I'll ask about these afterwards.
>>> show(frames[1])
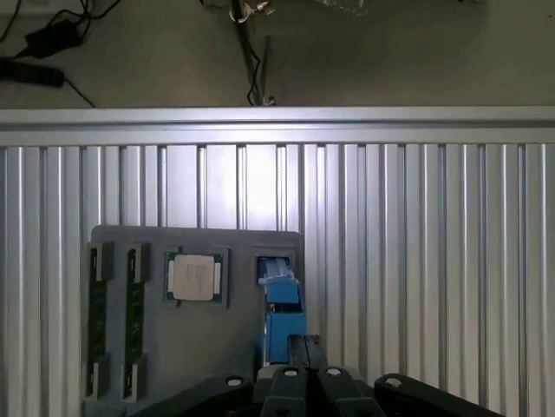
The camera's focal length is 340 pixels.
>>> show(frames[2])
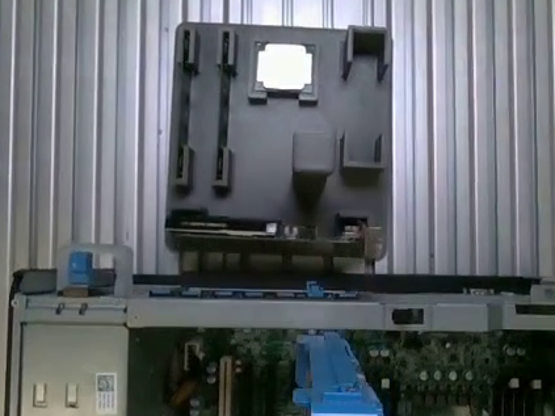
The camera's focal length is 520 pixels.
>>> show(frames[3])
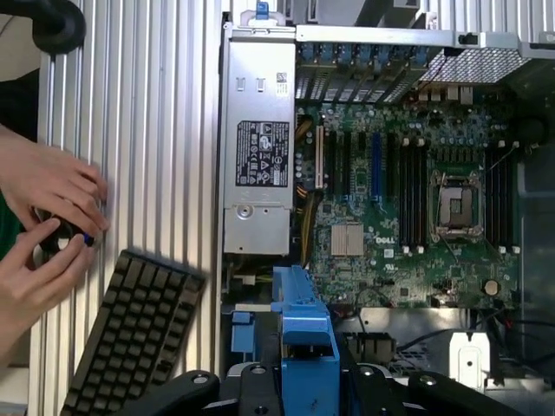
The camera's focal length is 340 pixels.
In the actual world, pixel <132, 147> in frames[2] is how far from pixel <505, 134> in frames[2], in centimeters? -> roughly 35cm
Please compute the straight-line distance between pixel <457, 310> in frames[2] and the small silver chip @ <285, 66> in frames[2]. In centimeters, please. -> About 28cm apart.
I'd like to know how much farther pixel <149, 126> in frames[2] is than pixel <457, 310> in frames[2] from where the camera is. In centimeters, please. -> Pixel <149, 126> in frames[2] is farther by 19cm.
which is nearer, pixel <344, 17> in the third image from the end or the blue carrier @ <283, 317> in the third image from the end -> The blue carrier @ <283, 317> in the third image from the end, by the look of it.
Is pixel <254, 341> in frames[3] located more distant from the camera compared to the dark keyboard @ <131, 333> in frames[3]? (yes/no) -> No
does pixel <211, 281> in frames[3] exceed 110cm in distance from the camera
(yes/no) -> No
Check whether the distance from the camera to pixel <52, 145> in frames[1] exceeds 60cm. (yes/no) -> No
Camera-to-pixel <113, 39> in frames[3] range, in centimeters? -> I'd estimate 50cm.
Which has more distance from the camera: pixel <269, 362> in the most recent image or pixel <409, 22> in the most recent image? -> Pixel <409, 22> in the most recent image is the farther one.
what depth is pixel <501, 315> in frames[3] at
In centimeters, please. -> Approximately 48cm.
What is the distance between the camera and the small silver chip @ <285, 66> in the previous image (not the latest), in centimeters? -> 48cm from the camera.
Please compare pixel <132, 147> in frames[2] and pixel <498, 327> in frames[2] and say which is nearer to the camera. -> That's pixel <498, 327> in frames[2].
